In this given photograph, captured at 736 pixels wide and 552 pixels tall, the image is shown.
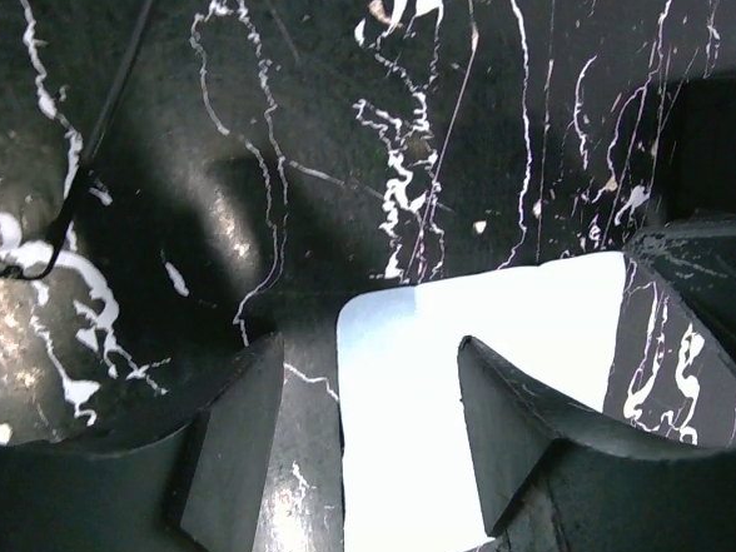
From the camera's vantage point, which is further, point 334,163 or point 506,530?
point 334,163

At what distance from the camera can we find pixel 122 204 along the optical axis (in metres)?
0.124

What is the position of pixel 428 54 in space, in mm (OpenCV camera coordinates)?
(18, -67, 148)

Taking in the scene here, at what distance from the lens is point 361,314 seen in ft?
0.535

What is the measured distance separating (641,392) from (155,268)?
0.241 metres

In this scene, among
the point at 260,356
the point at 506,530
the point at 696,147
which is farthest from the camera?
the point at 696,147

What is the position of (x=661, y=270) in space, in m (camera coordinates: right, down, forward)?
(0.116, -0.002, 0.190)

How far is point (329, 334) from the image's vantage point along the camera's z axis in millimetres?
160

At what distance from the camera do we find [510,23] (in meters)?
0.157

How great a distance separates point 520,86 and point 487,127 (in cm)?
1.8

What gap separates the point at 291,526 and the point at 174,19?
164 millimetres

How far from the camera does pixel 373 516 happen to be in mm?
192

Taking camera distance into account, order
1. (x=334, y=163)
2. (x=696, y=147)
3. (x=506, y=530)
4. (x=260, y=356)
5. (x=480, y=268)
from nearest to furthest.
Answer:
(x=506, y=530) < (x=260, y=356) < (x=334, y=163) < (x=480, y=268) < (x=696, y=147)

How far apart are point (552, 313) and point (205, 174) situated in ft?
0.483

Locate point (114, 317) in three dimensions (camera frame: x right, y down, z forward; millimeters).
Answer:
(-68, 11, 130)

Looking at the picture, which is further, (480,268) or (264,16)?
(480,268)

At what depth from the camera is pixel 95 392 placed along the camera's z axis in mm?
134

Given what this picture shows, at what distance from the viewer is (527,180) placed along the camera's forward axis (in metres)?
0.178

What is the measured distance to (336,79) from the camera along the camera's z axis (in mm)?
138

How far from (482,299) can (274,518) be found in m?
0.109

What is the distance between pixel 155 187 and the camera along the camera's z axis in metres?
0.126

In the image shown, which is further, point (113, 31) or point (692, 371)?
point (692, 371)

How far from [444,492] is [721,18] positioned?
0.750ft
